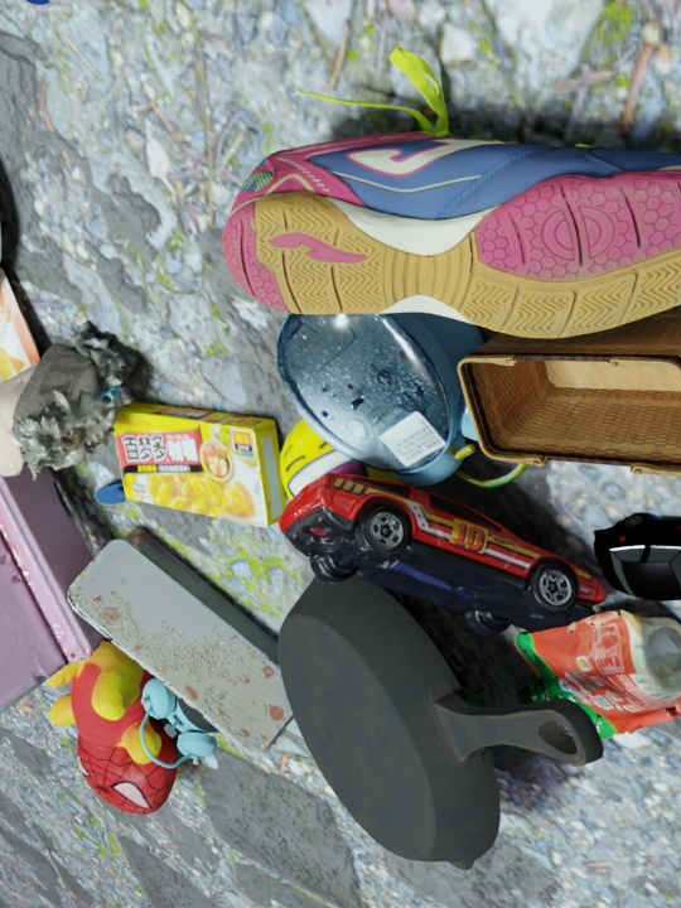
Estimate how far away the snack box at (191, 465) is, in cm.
85.9
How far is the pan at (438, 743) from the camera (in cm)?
78.3
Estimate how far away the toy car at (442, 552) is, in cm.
69.2
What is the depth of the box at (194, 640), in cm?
100.7
